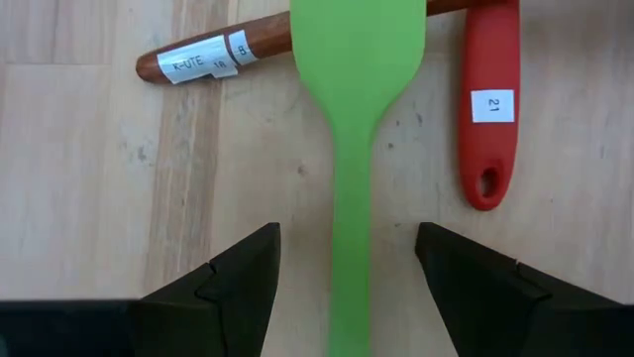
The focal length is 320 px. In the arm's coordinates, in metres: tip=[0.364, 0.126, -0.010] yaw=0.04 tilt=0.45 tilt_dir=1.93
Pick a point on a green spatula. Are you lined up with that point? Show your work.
Green spatula: at (358, 36)
Where the gripper would land: (349, 234)
Offset right in the picture ~ 0.004 m
Offset up in the picture ~ 0.056 m
Picture right, in the arm's axes = (cos(yaw), sin(yaw)) = (cos(0.04), sin(0.04)) = (0.999, 0.040)
Picture up, in the arm's axes = (-sin(yaw), cos(yaw)) = (-0.040, 0.999)
Move = offset right * picture right + offset up * picture up = 0.004 * (0.999, 0.040) + 0.056 * (-0.040, 0.999) = (0.002, 0.056) m
Target = tip + move = (0.364, 0.126) + (0.002, 0.056) = (0.366, 0.182) m
Length of the move = sqrt(0.002**2 + 0.056**2) = 0.056 m
Lined up (within 0.02 m)? 0.056 >= 0.02, so no
